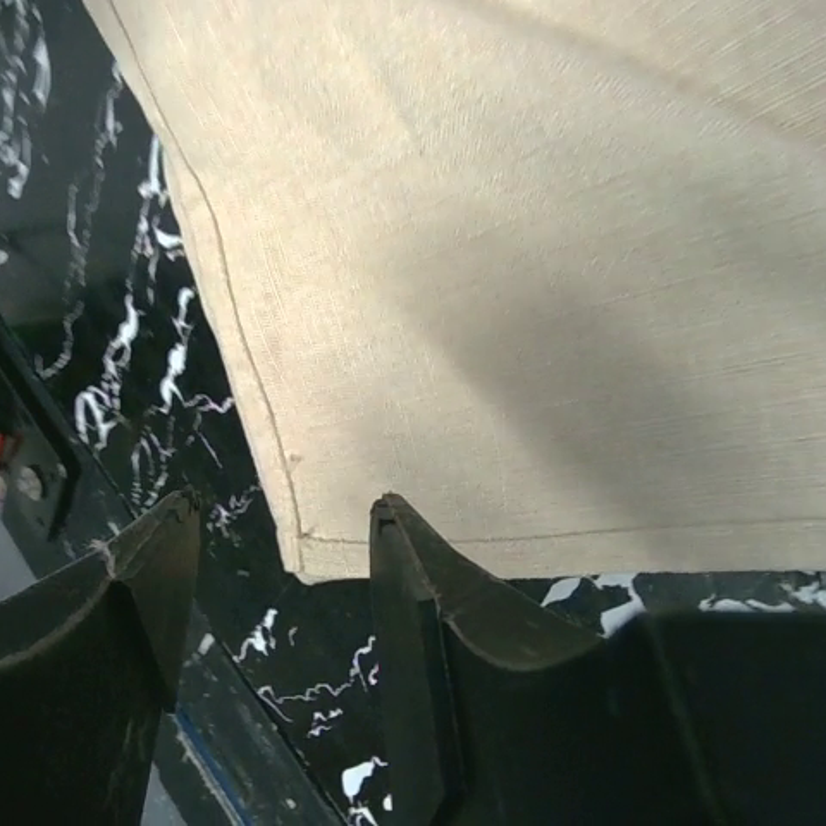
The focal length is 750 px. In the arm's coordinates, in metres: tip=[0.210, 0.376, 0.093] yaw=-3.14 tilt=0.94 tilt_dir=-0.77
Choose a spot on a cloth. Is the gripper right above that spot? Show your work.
Cloth: pixel (642, 228)
Going straight down, the gripper lands at: (470, 434)
Error right in the image: about 0.037 m
Error up in the image: about 0.054 m
Image right, in the arm's axes = (cos(yaw), sin(yaw)) = (cos(-3.14), sin(-3.14)) = (-1.000, -0.002)
Image up, in the arm's axes = (-sin(yaw), cos(yaw)) = (0.002, -1.000)
Move = error right * image right + error up * image up = 0.037 * (-1.000, -0.002) + 0.054 * (0.002, -1.000) = (-0.037, -0.054) m
Goal = tip + move = (0.210, 0.376) + (-0.037, -0.054) = (0.173, 0.322) m
Distance to move = sqrt((-0.037)^2 + (-0.054)^2) = 0.065 m
Lined up (within 0.02 m)? 0.065 >= 0.02, so no
